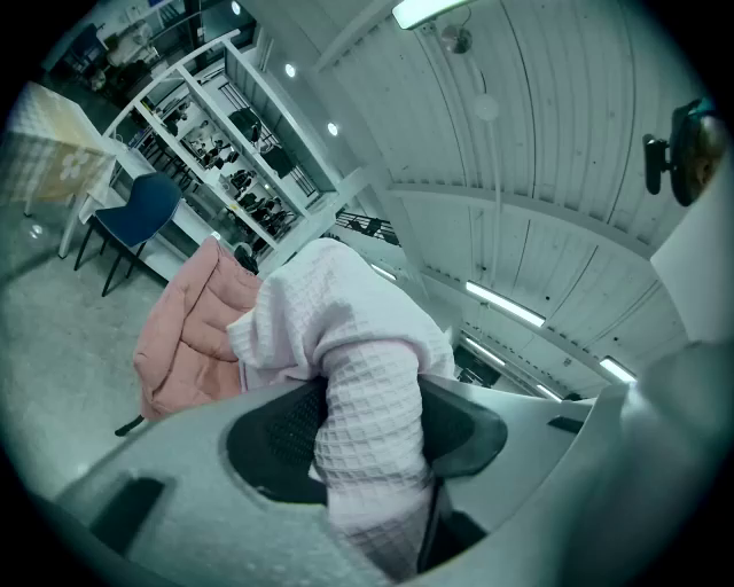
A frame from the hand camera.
> Need to know the nearer one: the point at 397,275 or the point at 422,141.
point at 422,141
> What's the depth to the point at 510,294? Give it in feet. Roughly is fine. Leave out the unit.
7
> How far is the point at 387,180 from me, looking through this camera? Give it in feet. Roughly is fine. Leave out the unit.
7
> How far away from the viewer does the point at 405,237 sit? Give it in feet. Roughly is fine. Leave out the unit.
10
> What depth would a depth sensor at the camera report for the point at 427,197? Give it in feet. Roughly is fine. Leave out the unit.
6
